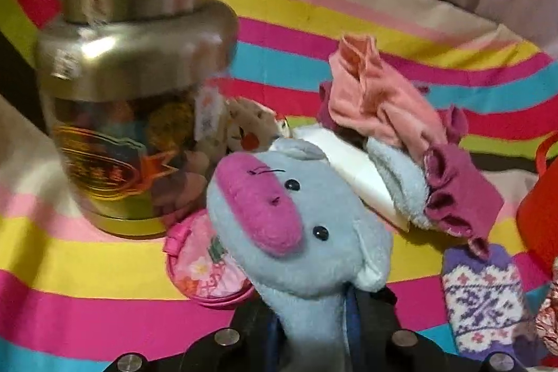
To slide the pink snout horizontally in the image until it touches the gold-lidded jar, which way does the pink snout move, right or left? Left
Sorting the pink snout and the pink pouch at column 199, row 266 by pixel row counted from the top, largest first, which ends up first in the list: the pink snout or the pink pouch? The pink pouch
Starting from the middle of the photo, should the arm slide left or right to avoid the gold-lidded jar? Right
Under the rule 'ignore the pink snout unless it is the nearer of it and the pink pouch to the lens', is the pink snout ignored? No
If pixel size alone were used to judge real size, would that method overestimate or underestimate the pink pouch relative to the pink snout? Underestimate
